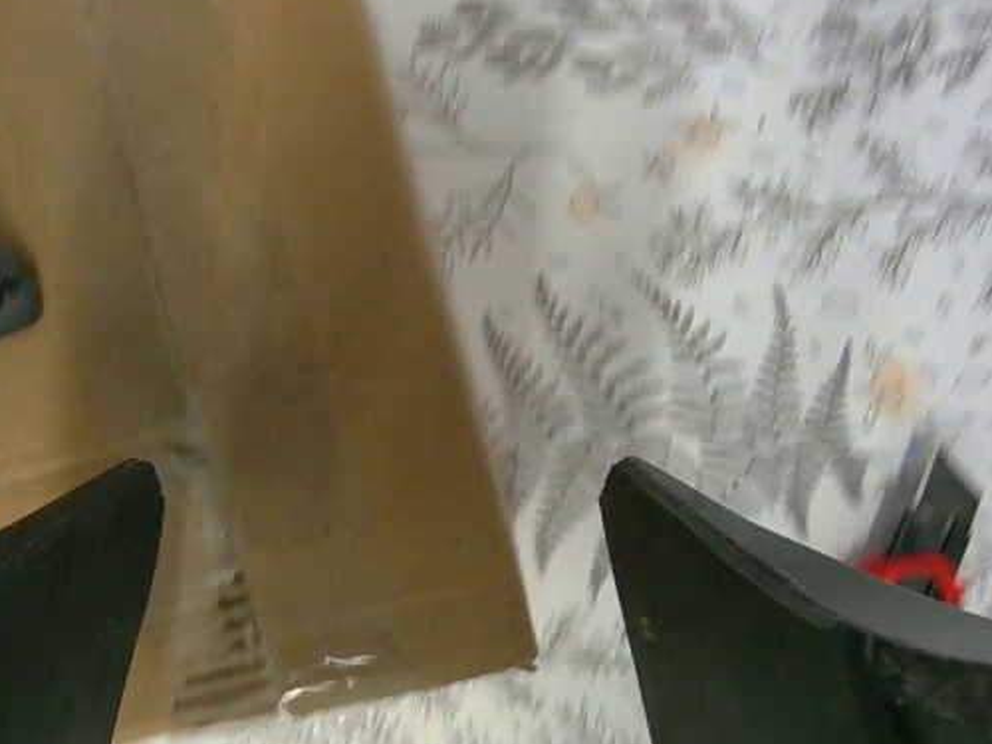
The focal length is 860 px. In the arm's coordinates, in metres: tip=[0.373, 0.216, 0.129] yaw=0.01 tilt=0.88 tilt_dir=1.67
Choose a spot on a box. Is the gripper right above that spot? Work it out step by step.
Box: pixel (122, 74)
Where the gripper would land: (382, 475)
Offset right in the picture ≈ -0.046 m
Offset up in the picture ≈ 0.072 m
Picture right, in the arm's axes = (cos(yaw), sin(yaw)) = (cos(0.01), sin(0.01)) = (1.000, 0.010)
Picture up, in the arm's axes = (-sin(yaw), cos(yaw)) = (-0.010, 1.000)
Move = offset right · picture right + offset up · picture up = -0.046 · (1.000, 0.010) + 0.072 · (-0.010, 1.000) = (-0.047, 0.072) m
New position = tip + move = (0.373, 0.216) + (-0.047, 0.072) = (0.326, 0.288) m
Distance to move = √((-0.047)² + 0.072²) = 0.086 m
Lined up (within 0.02 m)? 0.086 ≥ 0.02, so no
